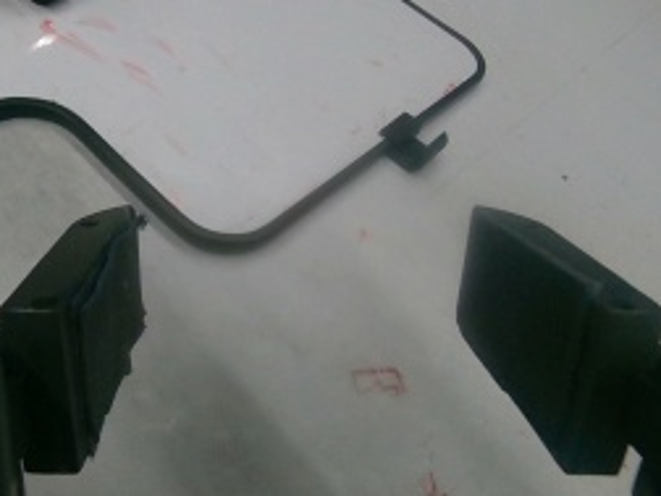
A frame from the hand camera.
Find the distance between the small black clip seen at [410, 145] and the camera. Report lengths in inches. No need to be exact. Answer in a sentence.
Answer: Seen from the camera, the small black clip seen at [410, 145] lies at a depth of 8 in.
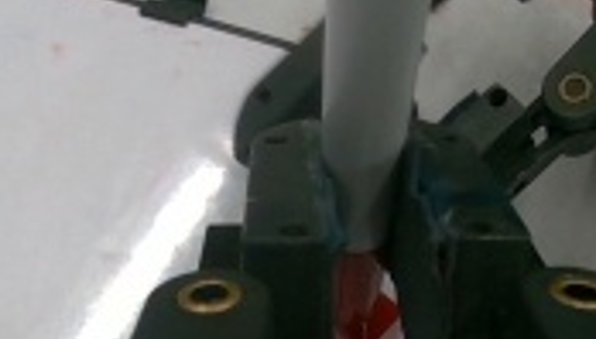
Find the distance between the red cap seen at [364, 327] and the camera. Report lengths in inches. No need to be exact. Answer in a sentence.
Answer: Seen from the camera, the red cap seen at [364, 327] lies at a depth of 4 in.
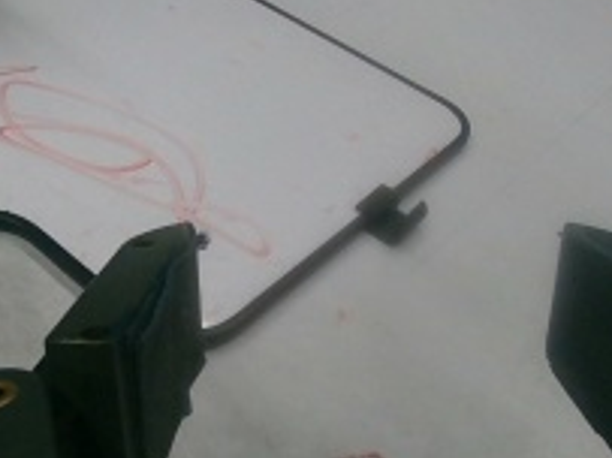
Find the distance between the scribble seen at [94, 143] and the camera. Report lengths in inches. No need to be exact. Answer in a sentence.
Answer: Seen from the camera, the scribble seen at [94, 143] lies at a depth of 9 in.
